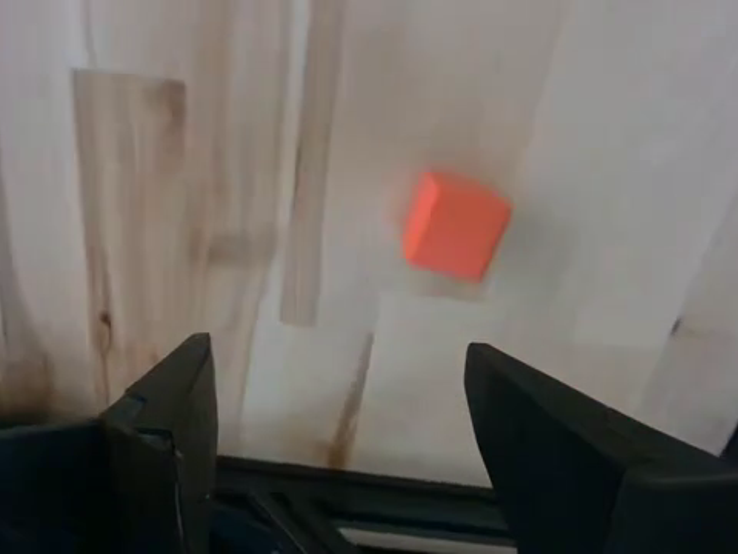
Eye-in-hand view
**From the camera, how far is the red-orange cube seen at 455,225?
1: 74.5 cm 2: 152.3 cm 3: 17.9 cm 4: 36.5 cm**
3

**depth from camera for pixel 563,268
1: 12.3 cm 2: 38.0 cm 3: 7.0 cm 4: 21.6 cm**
4

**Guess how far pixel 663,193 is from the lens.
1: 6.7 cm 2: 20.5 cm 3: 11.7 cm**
2

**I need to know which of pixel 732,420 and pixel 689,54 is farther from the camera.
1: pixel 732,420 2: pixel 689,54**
1

